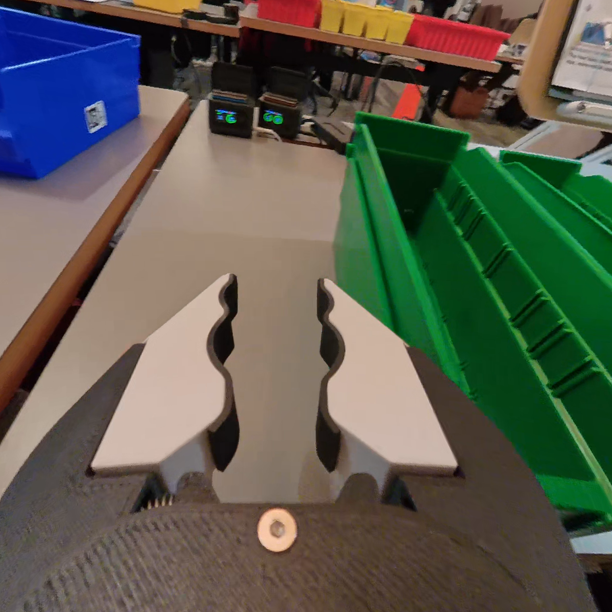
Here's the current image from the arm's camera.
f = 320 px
Question: point (420, 12) vs point (125, 96), which is further away
Answer: point (420, 12)

Question: So is point (149, 44) further from the camera than 60 cm, would you say? Reply YES or NO.
Answer: YES

Question: Checking: how far is point (58, 28) from my camera right now?
Answer: about 45.7 cm

Question: Check the photo: how much farther is point (406, 32) than point (113, 108)?
Answer: about 108.9 cm

